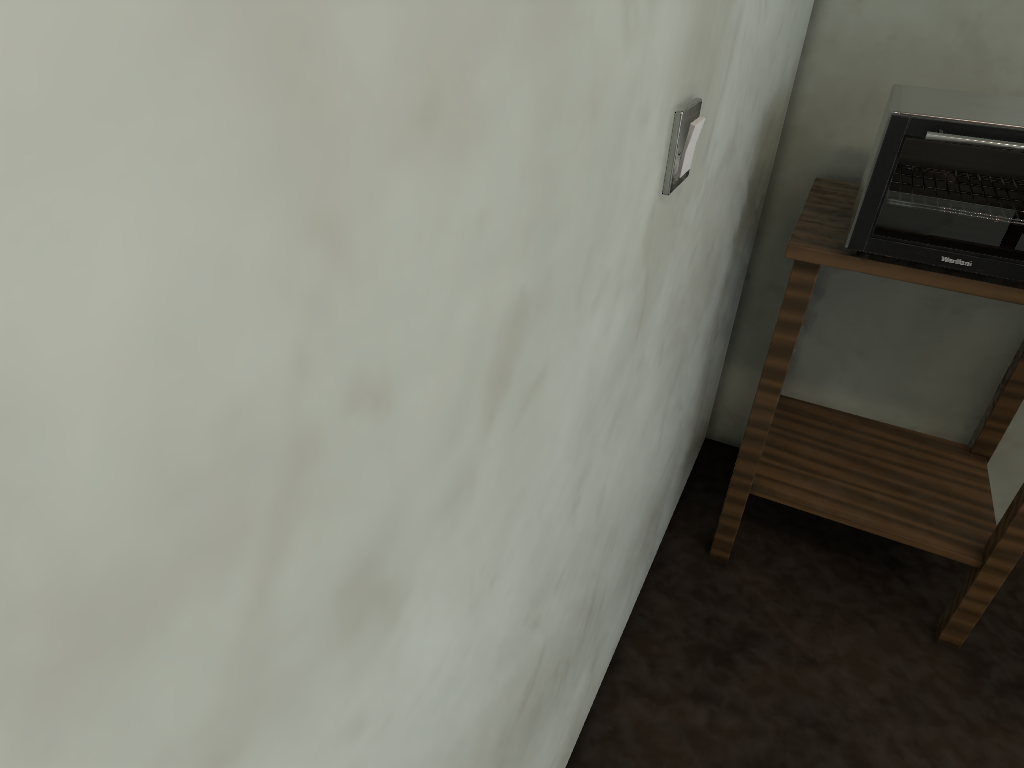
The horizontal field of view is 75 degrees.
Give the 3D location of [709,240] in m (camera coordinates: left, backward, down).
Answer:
(-0.331, -1.114, -0.240)

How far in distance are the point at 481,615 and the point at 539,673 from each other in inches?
13.27

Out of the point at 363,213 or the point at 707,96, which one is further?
the point at 707,96

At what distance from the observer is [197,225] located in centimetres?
19.8

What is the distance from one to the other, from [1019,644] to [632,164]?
1.727 m

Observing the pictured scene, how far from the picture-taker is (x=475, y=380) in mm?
411

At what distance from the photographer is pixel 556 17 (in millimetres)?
373

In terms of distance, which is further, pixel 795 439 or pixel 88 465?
pixel 795 439

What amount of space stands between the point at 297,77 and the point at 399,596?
0.291 metres

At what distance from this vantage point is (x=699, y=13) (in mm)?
649

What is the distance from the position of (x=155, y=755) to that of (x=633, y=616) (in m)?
1.519

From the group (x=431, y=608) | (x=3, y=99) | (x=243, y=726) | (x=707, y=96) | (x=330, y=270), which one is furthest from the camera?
(x=707, y=96)

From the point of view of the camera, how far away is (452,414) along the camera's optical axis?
39.5 cm

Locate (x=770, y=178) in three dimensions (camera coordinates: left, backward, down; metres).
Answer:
(-0.686, -1.765, -0.545)

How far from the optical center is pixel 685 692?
1.474 m

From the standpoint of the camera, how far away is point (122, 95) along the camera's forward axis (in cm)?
16.7

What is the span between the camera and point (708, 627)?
5.306 ft

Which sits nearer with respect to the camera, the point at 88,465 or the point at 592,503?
the point at 88,465

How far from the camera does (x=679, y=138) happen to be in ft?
2.230

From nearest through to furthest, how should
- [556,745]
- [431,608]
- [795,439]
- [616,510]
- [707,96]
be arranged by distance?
[431,608], [707,96], [616,510], [556,745], [795,439]

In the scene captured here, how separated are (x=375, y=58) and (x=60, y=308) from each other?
0.144 m

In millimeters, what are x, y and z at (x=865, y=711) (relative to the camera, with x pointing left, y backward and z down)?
(-772, -1452, 715)

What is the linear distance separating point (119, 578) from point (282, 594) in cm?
9.0
